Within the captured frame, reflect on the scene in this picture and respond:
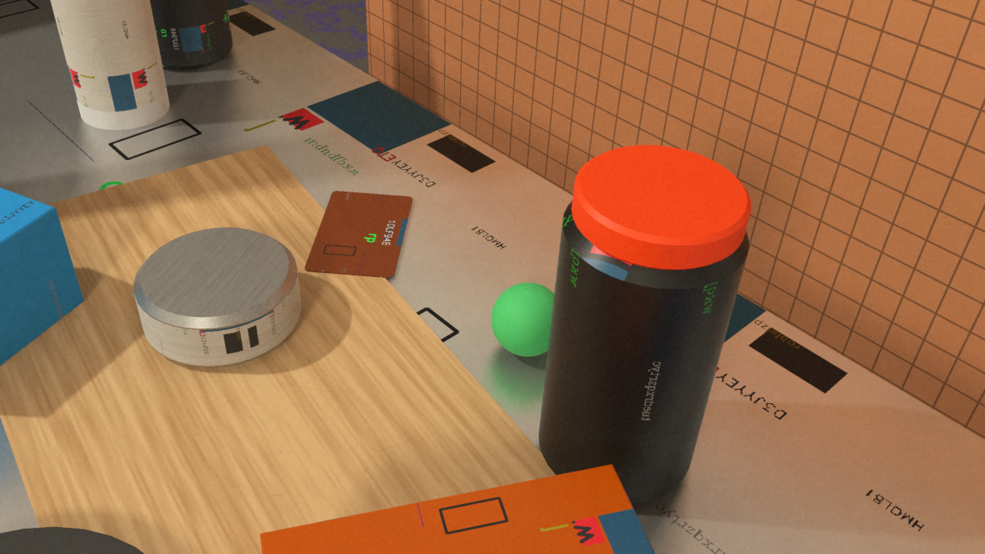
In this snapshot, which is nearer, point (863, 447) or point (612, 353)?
point (612, 353)

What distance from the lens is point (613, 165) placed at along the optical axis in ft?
1.234

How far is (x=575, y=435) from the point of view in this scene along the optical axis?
413mm

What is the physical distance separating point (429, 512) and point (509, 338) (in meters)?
0.161

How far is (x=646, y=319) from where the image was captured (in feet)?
1.175

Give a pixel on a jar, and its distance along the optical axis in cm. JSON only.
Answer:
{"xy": [641, 313], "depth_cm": 35.7}

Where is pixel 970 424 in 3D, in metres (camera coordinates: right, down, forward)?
(0.392, 0.121, 0.766)

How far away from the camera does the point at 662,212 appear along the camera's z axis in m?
0.351

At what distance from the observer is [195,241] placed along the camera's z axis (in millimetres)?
518

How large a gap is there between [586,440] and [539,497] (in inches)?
2.57

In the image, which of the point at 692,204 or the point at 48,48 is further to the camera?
the point at 48,48

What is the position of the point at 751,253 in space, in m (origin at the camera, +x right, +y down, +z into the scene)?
(0.239, -0.022, 0.863)

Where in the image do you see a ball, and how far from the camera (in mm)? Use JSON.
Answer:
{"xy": [523, 318], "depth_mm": 485}

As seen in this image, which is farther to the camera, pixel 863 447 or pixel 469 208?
pixel 469 208

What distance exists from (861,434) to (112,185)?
1.588 ft

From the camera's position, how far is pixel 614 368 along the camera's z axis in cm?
37.8

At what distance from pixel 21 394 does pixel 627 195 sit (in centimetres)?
32.3

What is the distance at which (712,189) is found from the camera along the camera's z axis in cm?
36.5

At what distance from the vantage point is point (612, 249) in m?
0.350
